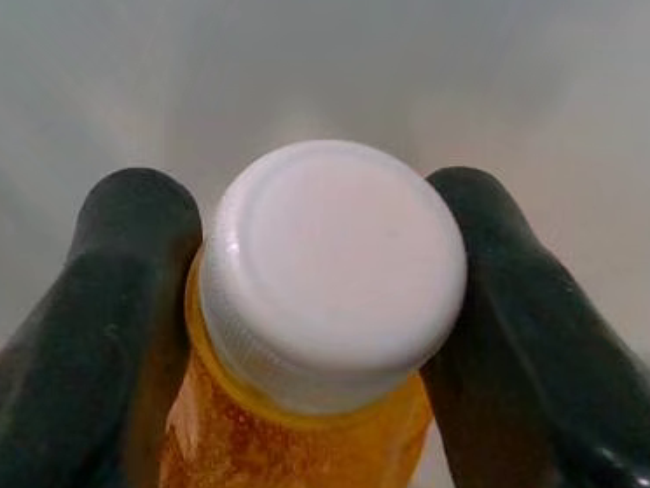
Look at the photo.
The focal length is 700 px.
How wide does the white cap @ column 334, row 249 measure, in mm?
Somewhere near 27 mm.
